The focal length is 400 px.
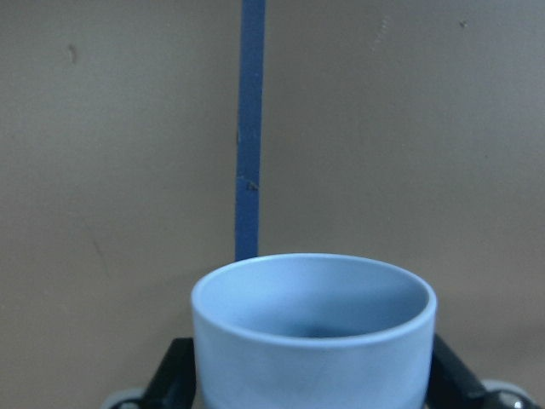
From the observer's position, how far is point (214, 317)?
4.84 inches

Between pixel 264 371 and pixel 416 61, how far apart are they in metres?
0.145

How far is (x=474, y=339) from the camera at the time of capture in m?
0.186

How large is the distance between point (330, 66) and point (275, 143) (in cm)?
4.2

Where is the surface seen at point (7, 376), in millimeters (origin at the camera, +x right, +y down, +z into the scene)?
(-116, 75, 171)

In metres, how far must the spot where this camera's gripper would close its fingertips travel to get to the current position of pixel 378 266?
0.046

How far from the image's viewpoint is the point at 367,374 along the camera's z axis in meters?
0.106

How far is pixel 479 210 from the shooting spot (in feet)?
0.599

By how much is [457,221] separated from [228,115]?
115 mm

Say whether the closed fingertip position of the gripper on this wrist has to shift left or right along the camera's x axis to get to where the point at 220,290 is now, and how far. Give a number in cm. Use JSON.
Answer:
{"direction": "left", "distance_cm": 3.3}

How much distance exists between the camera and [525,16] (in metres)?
0.178

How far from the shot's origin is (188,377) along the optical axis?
0.120m

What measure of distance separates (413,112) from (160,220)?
0.401 feet

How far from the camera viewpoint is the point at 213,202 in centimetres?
17.5

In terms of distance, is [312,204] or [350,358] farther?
[312,204]

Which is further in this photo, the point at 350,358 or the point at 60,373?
the point at 60,373

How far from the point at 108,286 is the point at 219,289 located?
0.174 feet

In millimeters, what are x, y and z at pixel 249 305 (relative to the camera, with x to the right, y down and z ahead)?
(-10, 41, 160)

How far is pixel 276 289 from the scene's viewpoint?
6.45 inches

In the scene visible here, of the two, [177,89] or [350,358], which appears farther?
[177,89]

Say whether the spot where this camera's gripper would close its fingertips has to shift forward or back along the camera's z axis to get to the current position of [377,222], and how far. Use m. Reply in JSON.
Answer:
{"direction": "forward", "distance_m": 0.020}

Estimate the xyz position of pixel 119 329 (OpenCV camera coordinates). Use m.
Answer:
(-0.068, 0.055, 0.174)

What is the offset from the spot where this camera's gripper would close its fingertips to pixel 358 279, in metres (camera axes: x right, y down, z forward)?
(0.023, -0.026, 0.006)

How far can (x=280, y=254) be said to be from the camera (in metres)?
0.178

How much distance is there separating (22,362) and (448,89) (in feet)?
0.732
